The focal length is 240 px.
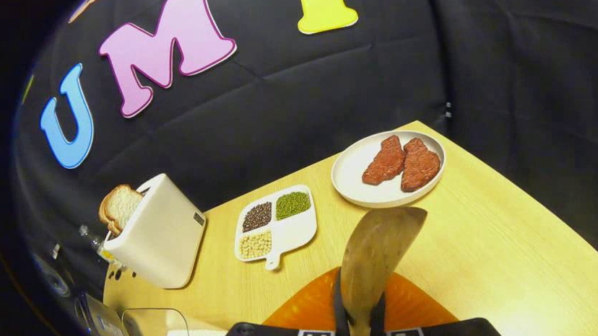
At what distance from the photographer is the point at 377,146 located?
449 mm

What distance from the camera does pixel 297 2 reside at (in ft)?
1.438

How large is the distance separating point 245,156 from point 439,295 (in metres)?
0.548

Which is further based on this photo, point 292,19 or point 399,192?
point 292,19

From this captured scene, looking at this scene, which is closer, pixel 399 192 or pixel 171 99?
pixel 399 192

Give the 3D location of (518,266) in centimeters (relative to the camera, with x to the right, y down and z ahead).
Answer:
(22.8, 12.8, 14.4)

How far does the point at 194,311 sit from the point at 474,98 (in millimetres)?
921

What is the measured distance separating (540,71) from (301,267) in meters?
0.711

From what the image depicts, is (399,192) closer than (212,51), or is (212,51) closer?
(399,192)

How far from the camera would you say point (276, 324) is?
0.253ft

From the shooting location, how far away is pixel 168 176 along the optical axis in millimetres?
577

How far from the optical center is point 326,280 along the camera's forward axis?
12.0 cm

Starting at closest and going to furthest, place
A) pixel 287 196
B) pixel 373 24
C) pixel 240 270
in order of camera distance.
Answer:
pixel 240 270 → pixel 287 196 → pixel 373 24

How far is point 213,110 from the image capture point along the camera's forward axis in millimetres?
533

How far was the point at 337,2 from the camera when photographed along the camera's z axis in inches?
17.70

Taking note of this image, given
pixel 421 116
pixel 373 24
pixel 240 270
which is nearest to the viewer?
pixel 240 270

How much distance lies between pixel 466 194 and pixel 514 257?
0.433 feet

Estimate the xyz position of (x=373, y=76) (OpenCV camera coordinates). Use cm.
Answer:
(19.3, -29.1, 57.0)

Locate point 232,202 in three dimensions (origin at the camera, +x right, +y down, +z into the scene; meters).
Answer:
(-0.159, 0.088, 0.523)

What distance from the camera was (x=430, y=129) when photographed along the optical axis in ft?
1.435

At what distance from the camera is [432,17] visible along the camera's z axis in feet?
1.594

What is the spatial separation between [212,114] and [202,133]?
2.33 inches

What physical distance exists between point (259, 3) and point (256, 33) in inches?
3.76
